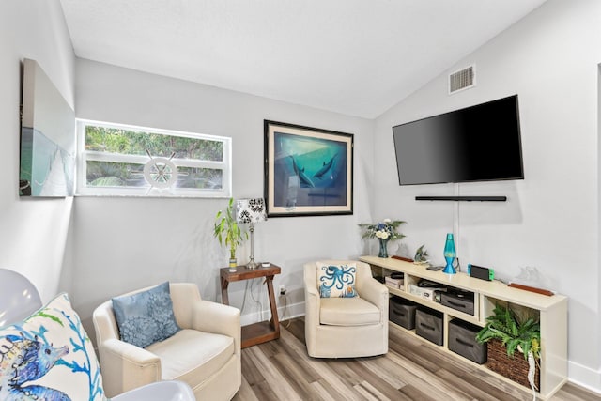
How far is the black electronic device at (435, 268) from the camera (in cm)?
290.2
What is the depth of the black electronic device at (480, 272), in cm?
258.0
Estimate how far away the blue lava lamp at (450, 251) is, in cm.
276.8
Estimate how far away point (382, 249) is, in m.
3.441
